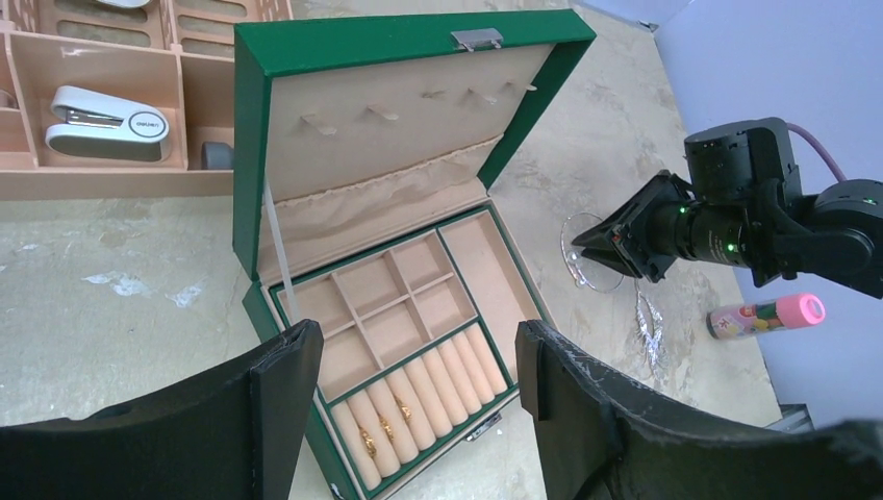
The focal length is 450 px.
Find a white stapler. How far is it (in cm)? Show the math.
Location: (115, 129)
Opposite edges: (104, 157), (116, 97)
Apparent size = √((116 − 104)² + (157 − 97)²) = 61 px
True size ≈ 4.1 cm
Distance = focal length × true size / apparent size = 450 × 4.1 / 61 = 30.2 cm
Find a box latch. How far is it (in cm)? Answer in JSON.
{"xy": [473, 39], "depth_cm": 22.3}
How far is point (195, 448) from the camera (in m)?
0.07
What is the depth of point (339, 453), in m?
0.29
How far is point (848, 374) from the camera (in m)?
0.66
